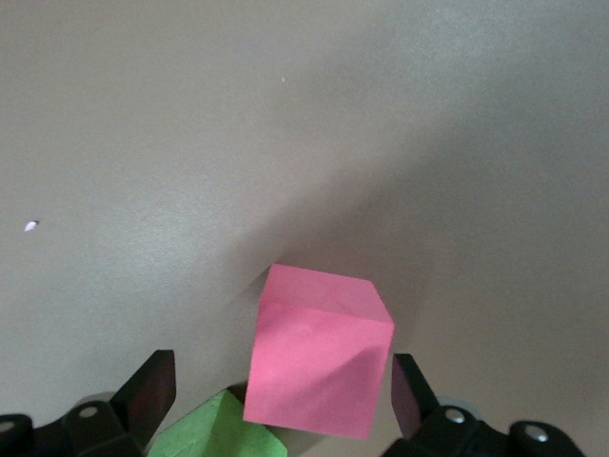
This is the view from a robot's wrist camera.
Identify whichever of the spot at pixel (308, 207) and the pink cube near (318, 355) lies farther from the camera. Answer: the spot at pixel (308, 207)
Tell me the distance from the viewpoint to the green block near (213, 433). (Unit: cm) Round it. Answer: ~20 centimetres
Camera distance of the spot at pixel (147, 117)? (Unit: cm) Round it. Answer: ~20 centimetres
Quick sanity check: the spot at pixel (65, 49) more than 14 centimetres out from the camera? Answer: yes
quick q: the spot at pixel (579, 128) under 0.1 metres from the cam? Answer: no
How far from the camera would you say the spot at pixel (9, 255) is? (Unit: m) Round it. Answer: ~0.22 metres
